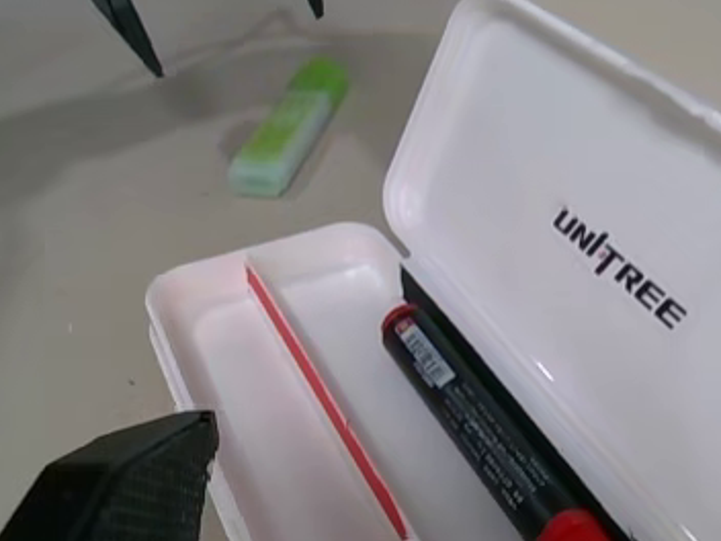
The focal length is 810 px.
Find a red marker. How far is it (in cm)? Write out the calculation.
Position in the image: (519, 478)
Endpoints: (494, 495), (541, 459)
Apparent span = sqrt((541 - 494)^2 + (495 - 459)^2) = 59 px
Real span ≈ 1.6 cm
Depth = focal length * real span / apparent span = 810 * 1.6 / 59 = 22.0 cm
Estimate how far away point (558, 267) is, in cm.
23.6
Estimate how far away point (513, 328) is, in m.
0.250
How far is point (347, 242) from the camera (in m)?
0.297
